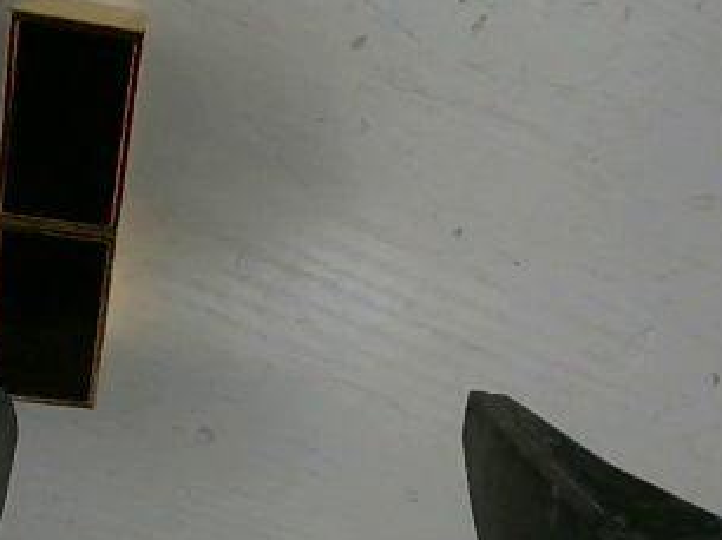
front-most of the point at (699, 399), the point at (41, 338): point at (41, 338)
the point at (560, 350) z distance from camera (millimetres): 222
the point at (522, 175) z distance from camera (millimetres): 203
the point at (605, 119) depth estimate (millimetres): 202
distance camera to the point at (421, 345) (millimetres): 214
